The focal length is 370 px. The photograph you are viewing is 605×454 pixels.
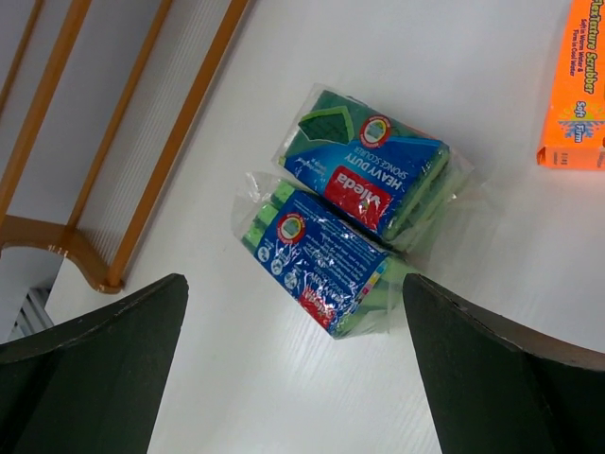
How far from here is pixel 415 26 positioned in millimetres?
326

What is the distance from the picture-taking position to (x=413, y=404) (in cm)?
27.2

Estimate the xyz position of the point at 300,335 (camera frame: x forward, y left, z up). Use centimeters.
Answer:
(33.8, 0.2, -9.6)

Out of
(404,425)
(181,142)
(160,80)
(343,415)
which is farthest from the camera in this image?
(160,80)

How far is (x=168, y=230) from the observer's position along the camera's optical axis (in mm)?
475

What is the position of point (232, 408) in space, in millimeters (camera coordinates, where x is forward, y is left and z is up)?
(367, 70, -177)

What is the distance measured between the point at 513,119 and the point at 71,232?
0.614 metres

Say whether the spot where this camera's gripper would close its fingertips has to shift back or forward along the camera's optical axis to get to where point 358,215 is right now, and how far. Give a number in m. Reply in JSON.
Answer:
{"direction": "forward", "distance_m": 0.102}

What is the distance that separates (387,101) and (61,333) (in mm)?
309

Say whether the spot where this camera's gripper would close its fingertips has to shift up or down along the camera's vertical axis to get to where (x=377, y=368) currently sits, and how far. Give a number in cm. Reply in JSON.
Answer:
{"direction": "down", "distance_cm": 8.9}

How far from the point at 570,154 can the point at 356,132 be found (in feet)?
0.435

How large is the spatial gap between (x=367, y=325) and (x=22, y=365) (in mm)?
211

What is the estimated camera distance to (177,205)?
1.557ft

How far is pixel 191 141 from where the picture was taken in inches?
18.95

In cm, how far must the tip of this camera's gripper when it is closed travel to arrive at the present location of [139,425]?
7.1

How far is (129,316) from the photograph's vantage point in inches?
4.02

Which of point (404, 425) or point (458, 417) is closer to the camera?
point (458, 417)

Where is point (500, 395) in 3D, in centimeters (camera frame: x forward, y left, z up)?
(7.7, -4.2, -3.5)

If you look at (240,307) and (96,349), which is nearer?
(96,349)

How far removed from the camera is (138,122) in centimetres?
53.6

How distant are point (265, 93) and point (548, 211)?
30.6cm

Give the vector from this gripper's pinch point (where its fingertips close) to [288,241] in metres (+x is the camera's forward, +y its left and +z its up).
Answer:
(0.121, 0.006, 0.012)

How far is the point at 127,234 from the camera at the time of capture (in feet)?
1.604

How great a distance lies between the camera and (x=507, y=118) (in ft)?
0.885

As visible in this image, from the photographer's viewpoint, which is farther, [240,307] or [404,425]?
[240,307]

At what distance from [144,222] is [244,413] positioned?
273 millimetres

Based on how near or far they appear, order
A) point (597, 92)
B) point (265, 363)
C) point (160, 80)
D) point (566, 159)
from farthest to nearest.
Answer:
1. point (160, 80)
2. point (265, 363)
3. point (566, 159)
4. point (597, 92)
